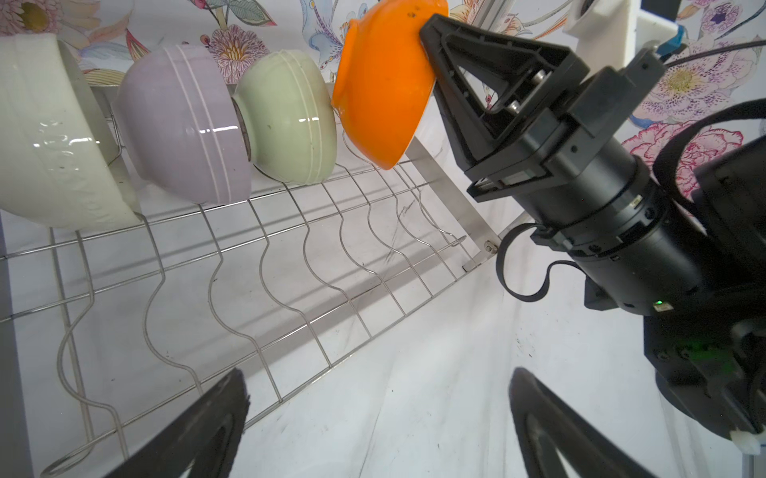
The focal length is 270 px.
In the camera image, which side of the pale green bowl at (280, 96) is the hand on: right or left?
Answer:
Right.
which way vertically in the image should the gripper go to back away from the orange bowl at (384, 83), down or up?
Answer:
Down.
In terms of the image's left and right, which way does the lilac bowl at (171, 105) go to reach the orange bowl at (384, 83)?
Answer:
Right.
